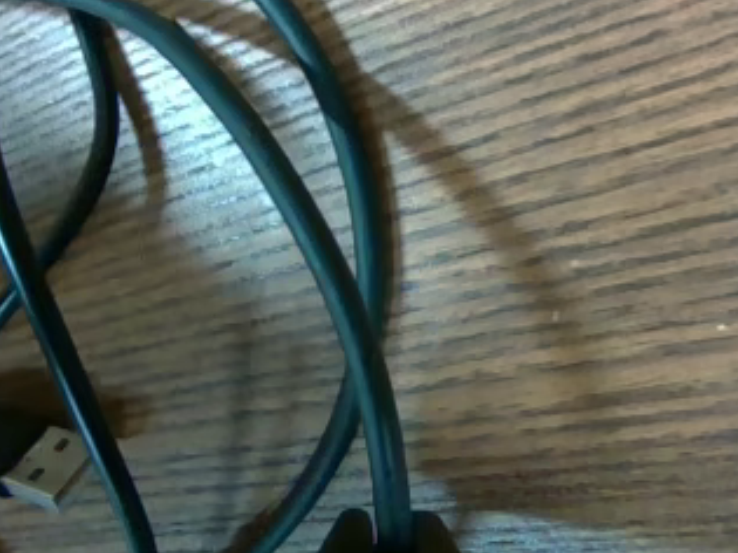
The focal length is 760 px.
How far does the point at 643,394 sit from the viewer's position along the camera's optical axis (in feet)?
0.305

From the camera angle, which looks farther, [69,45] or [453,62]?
[69,45]

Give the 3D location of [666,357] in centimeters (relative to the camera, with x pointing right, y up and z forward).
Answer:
(3.6, -1.0, 9.1)

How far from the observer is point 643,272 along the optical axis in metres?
0.090

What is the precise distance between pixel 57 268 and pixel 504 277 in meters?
0.076

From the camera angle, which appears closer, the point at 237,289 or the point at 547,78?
the point at 547,78

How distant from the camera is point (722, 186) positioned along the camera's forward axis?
85mm

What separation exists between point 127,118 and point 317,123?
0.106 feet

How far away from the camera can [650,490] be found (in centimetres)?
9.5

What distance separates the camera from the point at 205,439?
0.122m

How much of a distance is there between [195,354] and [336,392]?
2.4 cm

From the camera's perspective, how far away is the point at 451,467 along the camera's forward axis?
0.105 metres

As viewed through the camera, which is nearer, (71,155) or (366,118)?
(366,118)

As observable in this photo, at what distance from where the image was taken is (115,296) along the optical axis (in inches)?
4.88

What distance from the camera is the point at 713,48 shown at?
8.2 centimetres

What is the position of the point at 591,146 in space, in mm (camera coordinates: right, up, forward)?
(27, 16, 90)

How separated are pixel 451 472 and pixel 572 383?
0.072ft

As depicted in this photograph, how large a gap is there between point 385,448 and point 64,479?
6.8cm

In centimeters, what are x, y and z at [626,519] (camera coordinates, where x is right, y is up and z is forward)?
(3.3, -3.1, 9.7)

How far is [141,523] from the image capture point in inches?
4.23
